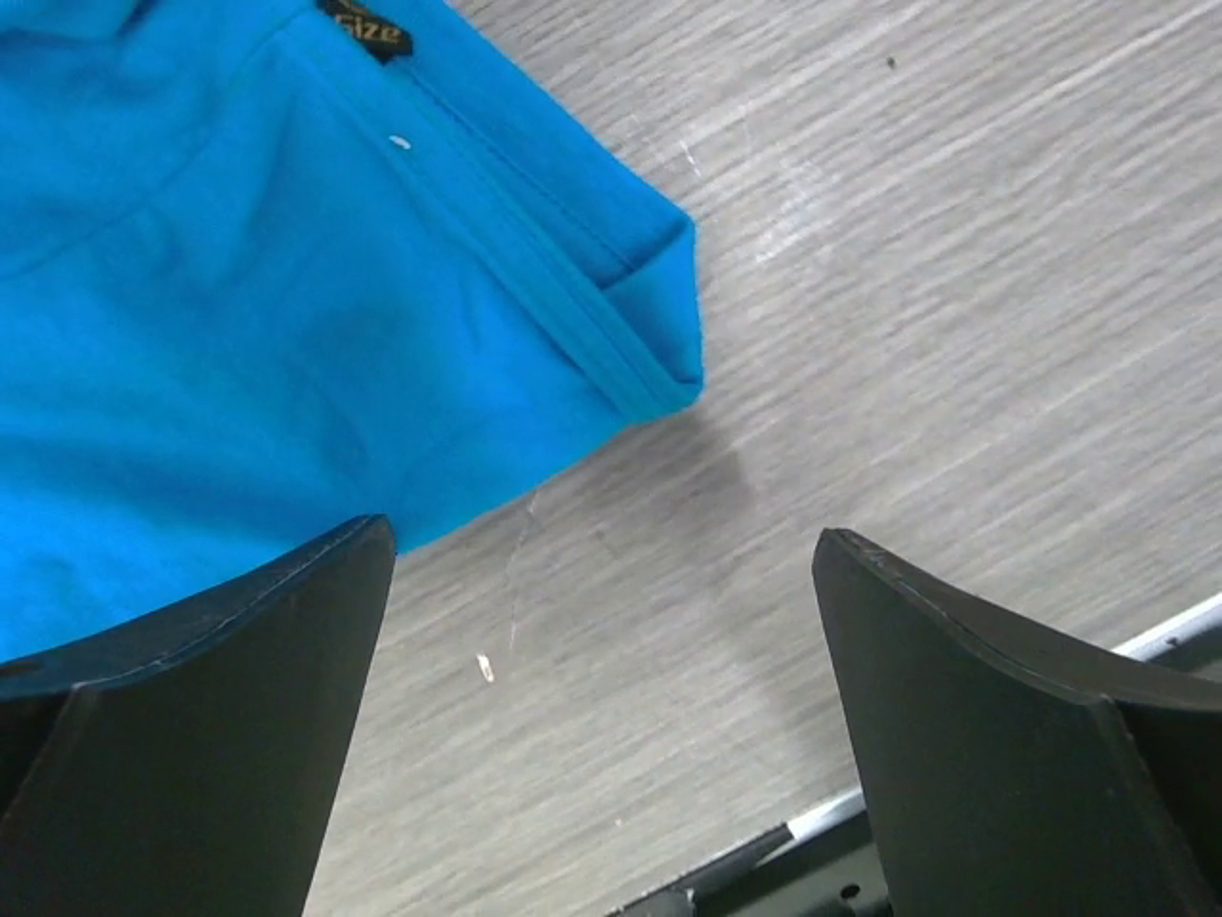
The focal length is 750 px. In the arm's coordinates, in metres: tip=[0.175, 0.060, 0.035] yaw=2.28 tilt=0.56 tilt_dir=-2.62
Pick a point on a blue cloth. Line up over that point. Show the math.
Blue cloth: at (287, 323)
Where the gripper would land: (589, 500)
Gap right in the image ≈ -0.061 m
Gap up in the image ≈ 0.042 m
Image right, in the arm's axes = (cos(yaw), sin(yaw)) = (cos(2.28), sin(2.28)) = (-0.651, 0.759)
Image up, in the arm's axes = (-sin(yaw), cos(yaw)) = (-0.759, -0.651)
Move = gap right × image right + gap up × image up = -0.061 × (-0.651, 0.759) + 0.042 × (-0.759, -0.651) = (0.008, -0.074) m
Target = tip + move = (0.175, 0.060) + (0.008, -0.074) = (0.183, -0.014) m
Distance to move = √(0.008² + (-0.074)²) = 0.074 m
Lined up before the move (within 0.02 m)? 0.074 ≥ 0.02, so no
